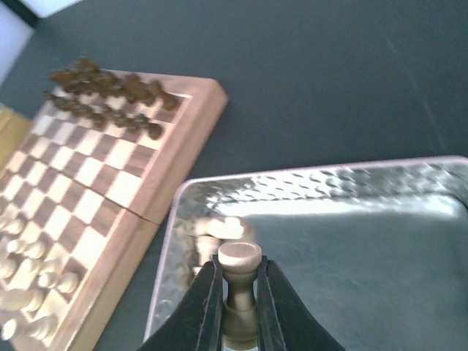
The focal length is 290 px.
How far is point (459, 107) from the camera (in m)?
0.187
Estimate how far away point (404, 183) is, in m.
0.158
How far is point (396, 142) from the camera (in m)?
0.195
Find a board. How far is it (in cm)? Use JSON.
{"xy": [90, 189], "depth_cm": 28.0}
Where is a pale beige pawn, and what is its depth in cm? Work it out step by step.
Location: (15, 299)
Endpoints: (21, 309), (22, 289)
Size in pixels = sqrt((22 - 21)^2 + (309 - 289)^2) = 20 px
Physical size: about 1.6 cm
Distance from the camera = focal length * physical size / size in pixels = 290 * 1.6 / 20 = 23.2 cm
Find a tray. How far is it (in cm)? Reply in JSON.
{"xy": [366, 238], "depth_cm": 17.6}
